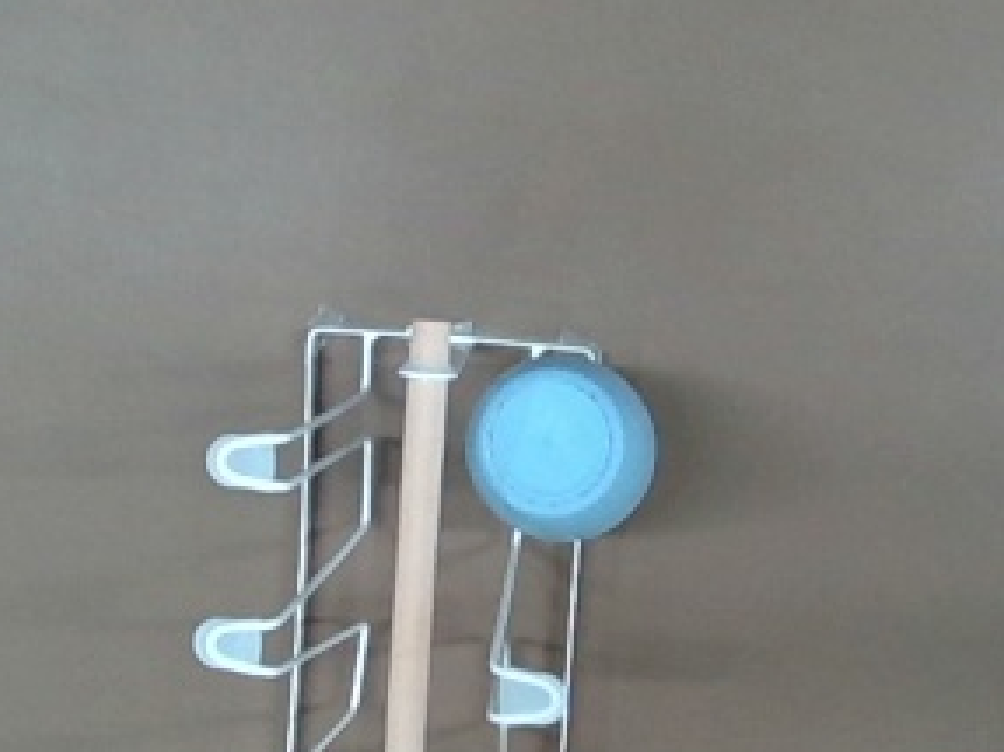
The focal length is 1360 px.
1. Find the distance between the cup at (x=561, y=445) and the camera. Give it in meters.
Roughly 0.480m from the viewpoint.
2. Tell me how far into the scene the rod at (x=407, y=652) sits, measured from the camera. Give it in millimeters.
The depth is 471mm.
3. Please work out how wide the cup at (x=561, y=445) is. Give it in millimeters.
71mm, roughly.
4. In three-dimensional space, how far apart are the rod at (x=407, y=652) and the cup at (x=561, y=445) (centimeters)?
I'd say 9.0cm.
